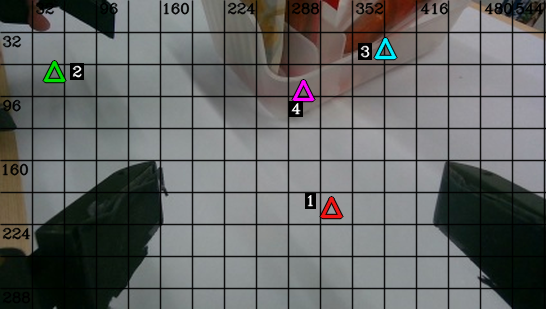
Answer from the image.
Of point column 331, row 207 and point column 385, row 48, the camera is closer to point column 331, row 207.
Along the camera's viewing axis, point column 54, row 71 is 27.6cm out.
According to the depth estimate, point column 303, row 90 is 20.8cm from the camera.
